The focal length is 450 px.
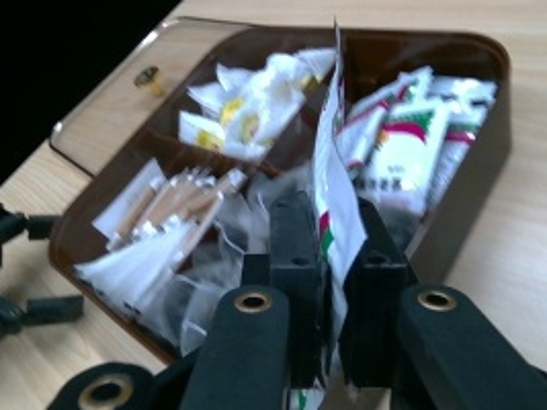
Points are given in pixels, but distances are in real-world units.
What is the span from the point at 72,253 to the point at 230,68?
206mm

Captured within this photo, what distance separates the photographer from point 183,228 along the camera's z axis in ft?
0.934

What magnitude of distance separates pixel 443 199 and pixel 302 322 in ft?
0.503

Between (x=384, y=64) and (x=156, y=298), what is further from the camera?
(x=384, y=64)

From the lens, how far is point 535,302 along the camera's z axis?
0.740 feet

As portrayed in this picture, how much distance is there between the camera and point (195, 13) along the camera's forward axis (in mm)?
607

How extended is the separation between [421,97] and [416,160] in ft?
0.167

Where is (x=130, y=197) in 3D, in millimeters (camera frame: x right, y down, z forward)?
(-110, -6, 345)

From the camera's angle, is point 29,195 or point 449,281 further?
point 29,195

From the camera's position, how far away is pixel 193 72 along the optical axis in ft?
1.262

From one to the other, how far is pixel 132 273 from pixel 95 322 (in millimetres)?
97

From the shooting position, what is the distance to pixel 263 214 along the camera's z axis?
24.9cm

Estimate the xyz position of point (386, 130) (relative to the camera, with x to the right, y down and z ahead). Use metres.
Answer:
(0.071, -0.047, 0.278)

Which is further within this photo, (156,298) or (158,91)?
(158,91)

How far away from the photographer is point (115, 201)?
34.1cm

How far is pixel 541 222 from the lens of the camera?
0.811ft

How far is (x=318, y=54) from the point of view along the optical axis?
35.0 cm

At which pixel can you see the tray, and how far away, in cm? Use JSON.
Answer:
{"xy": [472, 156], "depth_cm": 22.4}
